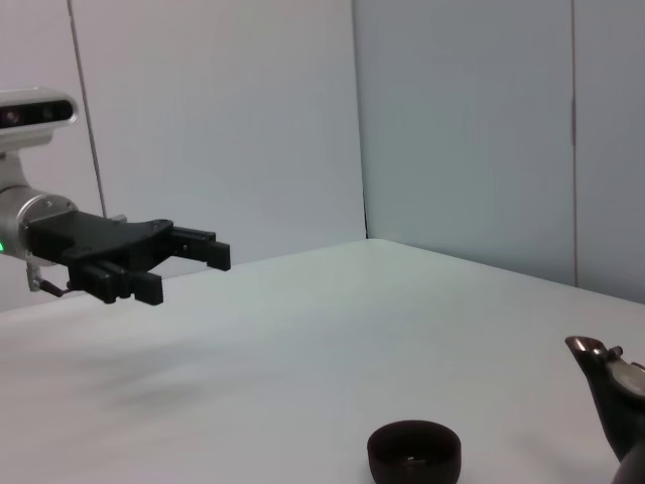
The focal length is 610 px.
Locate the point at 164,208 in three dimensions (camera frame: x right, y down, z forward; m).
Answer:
(-0.222, -0.048, 0.827)

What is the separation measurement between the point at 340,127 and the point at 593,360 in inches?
28.08

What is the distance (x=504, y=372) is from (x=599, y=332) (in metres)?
0.124

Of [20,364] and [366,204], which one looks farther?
[366,204]

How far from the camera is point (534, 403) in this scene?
42.9 cm

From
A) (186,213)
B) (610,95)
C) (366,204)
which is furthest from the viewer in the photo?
(366,204)

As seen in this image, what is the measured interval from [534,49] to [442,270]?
281mm

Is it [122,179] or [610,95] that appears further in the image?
[122,179]

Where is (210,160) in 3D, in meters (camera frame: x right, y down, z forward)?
(-0.165, -0.114, 0.846)

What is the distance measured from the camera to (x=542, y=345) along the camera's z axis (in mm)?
526

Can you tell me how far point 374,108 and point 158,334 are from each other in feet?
1.599

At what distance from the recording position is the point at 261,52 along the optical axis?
85.5 centimetres

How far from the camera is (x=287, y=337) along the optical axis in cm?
59.2

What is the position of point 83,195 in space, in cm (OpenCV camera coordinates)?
(-31.1, -6.1, 77.7)

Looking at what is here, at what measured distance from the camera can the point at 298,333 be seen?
0.599m

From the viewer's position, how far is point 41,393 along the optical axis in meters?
0.507

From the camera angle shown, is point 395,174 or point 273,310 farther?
point 395,174

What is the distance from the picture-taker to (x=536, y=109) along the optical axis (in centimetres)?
68.8

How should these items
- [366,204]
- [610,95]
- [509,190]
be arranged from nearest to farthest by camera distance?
[610,95] → [509,190] → [366,204]

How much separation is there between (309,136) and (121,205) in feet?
0.956

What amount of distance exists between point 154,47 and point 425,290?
45.9 centimetres

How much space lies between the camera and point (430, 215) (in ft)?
2.872

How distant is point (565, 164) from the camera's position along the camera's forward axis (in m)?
0.672
